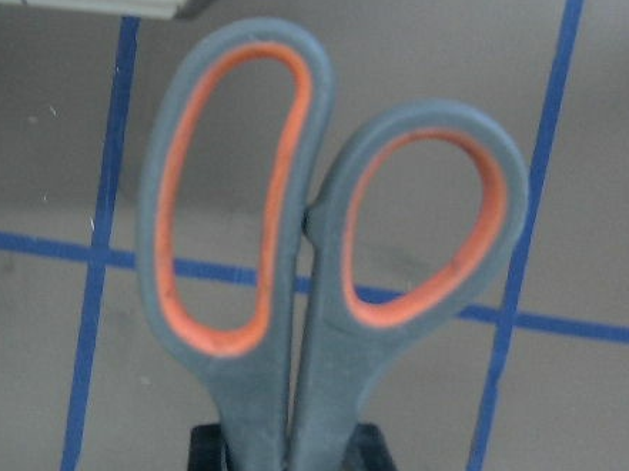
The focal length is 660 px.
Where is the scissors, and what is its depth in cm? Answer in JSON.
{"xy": [284, 466], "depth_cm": 14.8}
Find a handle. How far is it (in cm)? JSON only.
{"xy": [354, 336], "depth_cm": 14.2}
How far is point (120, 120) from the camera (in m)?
0.36
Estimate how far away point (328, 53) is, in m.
0.36
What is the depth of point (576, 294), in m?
0.39
